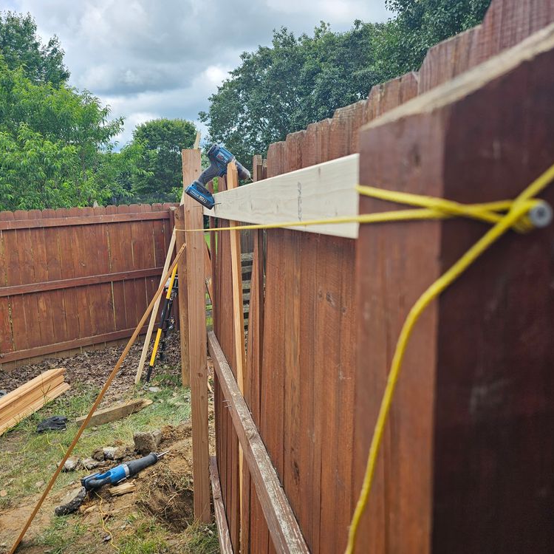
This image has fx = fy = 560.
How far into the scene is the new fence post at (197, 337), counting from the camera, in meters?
Around 2.713 meters.
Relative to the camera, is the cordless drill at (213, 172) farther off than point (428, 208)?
yes
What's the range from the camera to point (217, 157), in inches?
91.9 inches.
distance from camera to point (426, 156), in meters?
Roughly 0.754 meters.
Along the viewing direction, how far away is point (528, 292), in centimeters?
77.7 centimeters or so.
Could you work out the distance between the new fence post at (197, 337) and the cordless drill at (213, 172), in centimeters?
Roughly 81.6 centimeters.
